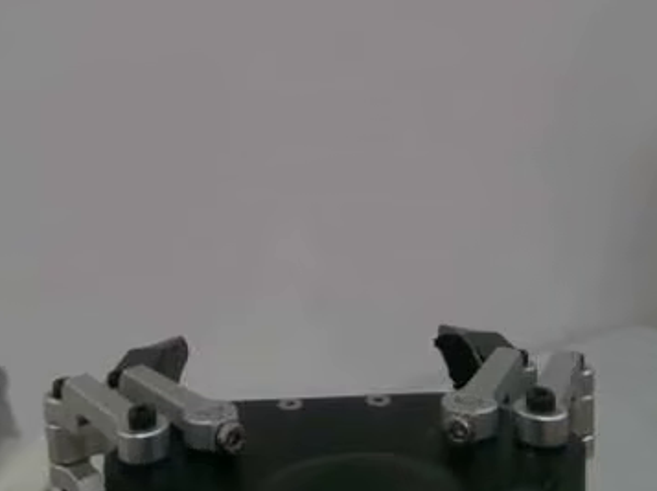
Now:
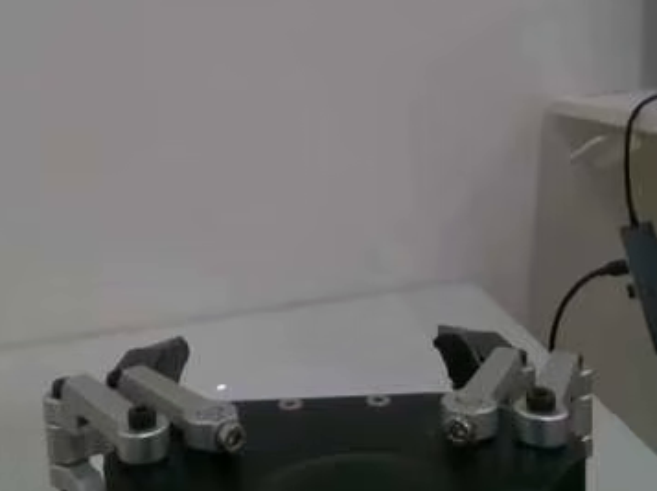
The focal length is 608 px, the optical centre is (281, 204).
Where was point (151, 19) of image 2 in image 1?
[248, 89]
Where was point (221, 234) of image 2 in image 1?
[353, 311]
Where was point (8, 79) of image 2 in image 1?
[108, 178]
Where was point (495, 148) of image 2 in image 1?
[652, 167]
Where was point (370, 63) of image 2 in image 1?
[493, 96]
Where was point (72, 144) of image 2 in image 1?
[181, 236]
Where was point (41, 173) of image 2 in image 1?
[152, 272]
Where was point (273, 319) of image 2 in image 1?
hidden
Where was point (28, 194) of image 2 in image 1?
[141, 296]
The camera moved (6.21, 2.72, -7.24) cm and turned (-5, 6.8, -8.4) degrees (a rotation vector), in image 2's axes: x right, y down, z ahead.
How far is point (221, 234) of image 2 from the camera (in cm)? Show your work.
In image 1: (353, 311)
Lens distortion: small
Without the rotation = (353, 311) rotated by (5, -6.8, 8.4) degrees = (268, 261)
Parallax in x = 268 − 221 = 47 px
Pixels from centre = 268 − 281 = -13 px
Depth = (focal length × move right − pixels from centre × move ahead) ÷ parallax = (608 × 6.21 − (-13) × (-7.24)) ÷ 47 = (3775.68 − 94.12) ÷ 47 = 3681.56 ÷ 47 = 78.3 cm
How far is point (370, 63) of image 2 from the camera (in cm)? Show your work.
In image 1: (493, 96)
Lens distortion: small
Without the rotation = (493, 96) rotated by (5, -6.8, 8.4) degrees = (435, 72)
Parallax in x = 435 − 370 = 65 px
Pixels from centre = 435 − 281 = 154 px
Depth = (focal length × move right − pixels from centre × move ahead) ÷ parallax = (608 × 6.21 − 154 × (-7.24)) ÷ 65 = (3775.68 − (-1114.96)) ÷ 65 = 4890.64 ÷ 65 = 75.2 cm
